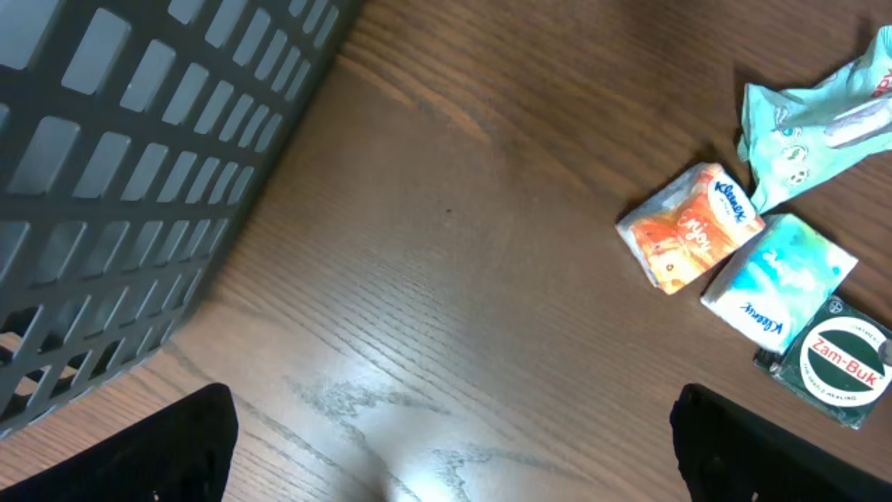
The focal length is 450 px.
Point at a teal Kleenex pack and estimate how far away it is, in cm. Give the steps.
Location: (782, 276)
Endpoints: (737, 330), (817, 233)
Span in the image = √((817 − 737)² + (330 − 233)²) = 126 px
Real span ≈ 7.5 cm
Distance from the camera = focal length × real span / span in the image = 450 × 7.5 / 126 = 26.8 cm
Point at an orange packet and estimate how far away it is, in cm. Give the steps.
Location: (694, 222)
Endpoints: (640, 261), (741, 189)
Span in the image = √((741 − 640)² + (261 − 189)²) = 124 px
Real span ≈ 7.4 cm
Distance from the camera = focal length × real span / span in the image = 450 × 7.4 / 124 = 26.9 cm
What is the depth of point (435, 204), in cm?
31.5
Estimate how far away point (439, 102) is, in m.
0.313
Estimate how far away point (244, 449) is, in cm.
32.9
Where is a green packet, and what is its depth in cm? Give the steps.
Location: (834, 367)
Endpoints: (804, 397), (860, 313)
Span in the image = √((860 − 804)² + (397 − 313)²) = 101 px
Real span ≈ 6.2 cm
Distance from the camera = focal length × real span / span in the image = 450 × 6.2 / 101 = 27.6 cm
